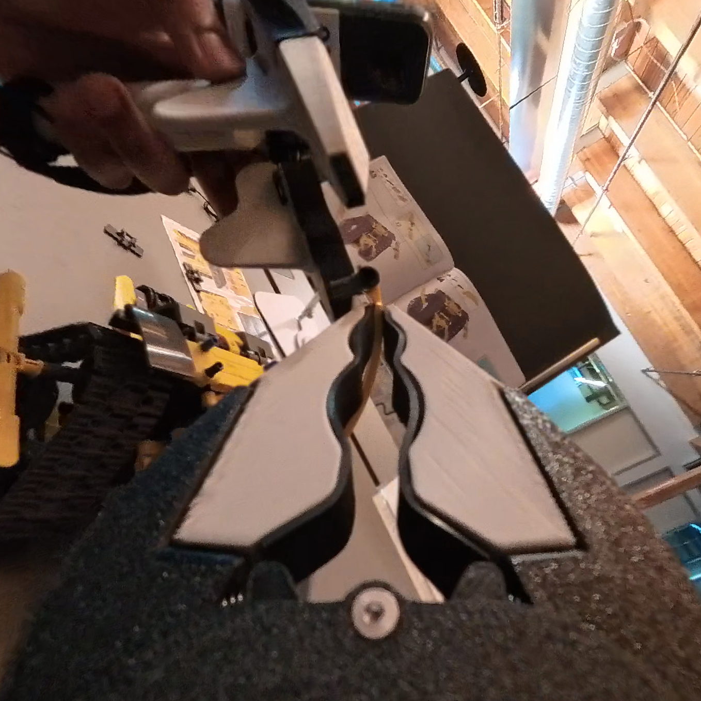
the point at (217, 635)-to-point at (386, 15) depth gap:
15.8 centimeters
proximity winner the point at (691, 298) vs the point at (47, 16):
The point at (47, 16)
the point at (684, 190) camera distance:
361.9 centimeters
